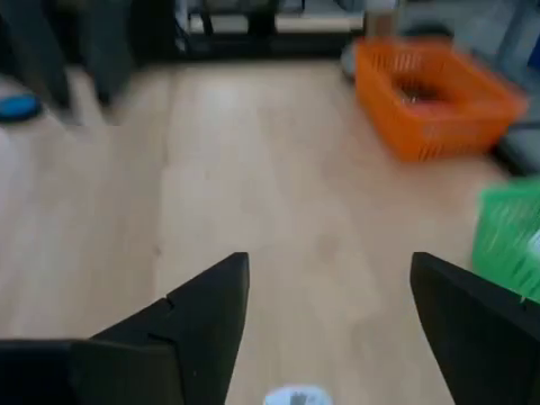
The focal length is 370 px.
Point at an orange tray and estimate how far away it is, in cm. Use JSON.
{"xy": [453, 124], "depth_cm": 29.7}
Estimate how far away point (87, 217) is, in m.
0.26
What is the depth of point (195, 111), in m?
0.38
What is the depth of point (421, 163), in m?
0.33
